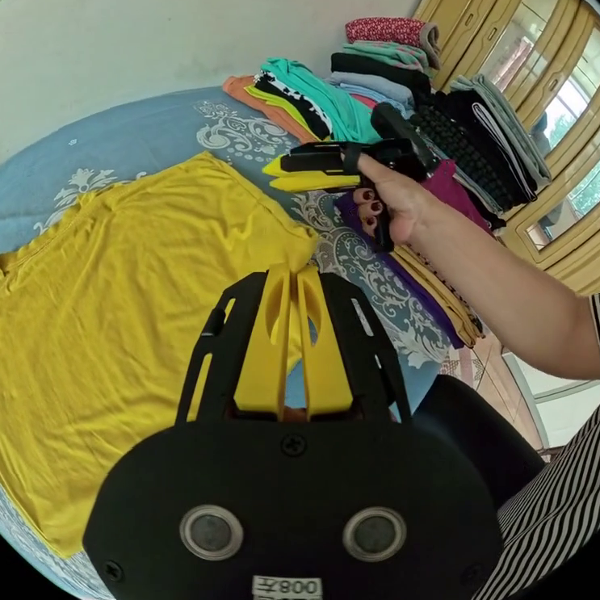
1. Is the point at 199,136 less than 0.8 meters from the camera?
Yes.
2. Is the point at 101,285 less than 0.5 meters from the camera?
Yes.
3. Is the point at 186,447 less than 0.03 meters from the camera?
No.
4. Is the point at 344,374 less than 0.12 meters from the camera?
Yes.
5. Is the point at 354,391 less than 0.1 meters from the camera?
Yes.
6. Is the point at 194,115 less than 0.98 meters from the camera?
Yes.
